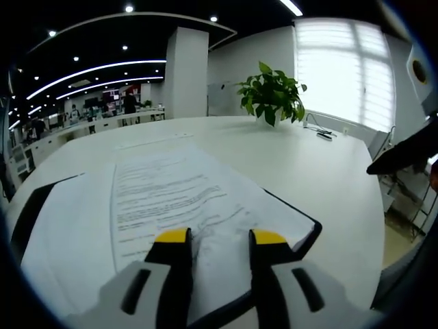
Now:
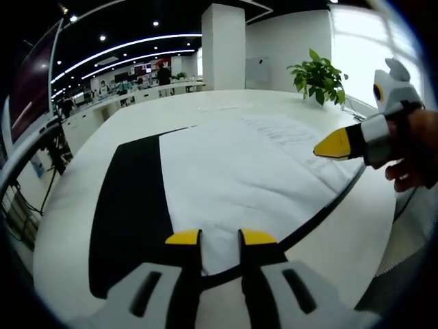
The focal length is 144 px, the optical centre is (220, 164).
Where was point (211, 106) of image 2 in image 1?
[125, 144]
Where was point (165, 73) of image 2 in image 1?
[131, 101]
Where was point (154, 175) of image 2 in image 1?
out of view
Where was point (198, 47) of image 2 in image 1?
[166, 74]
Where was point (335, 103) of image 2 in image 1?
[292, 120]
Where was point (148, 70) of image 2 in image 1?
[115, 97]
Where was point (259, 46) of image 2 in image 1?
[222, 71]
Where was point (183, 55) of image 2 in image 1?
[153, 82]
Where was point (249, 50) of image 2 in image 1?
[213, 75]
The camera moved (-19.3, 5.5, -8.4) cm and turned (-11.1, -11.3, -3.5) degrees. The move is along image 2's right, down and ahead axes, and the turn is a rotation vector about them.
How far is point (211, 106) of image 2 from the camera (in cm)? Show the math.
In image 1: (125, 144)
Lens distortion: too large to triangulate
Depth ≈ 52.6 cm
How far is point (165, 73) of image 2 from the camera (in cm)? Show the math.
In image 1: (131, 101)
Lens distortion: too large to triangulate
Depth ≈ 351.4 cm
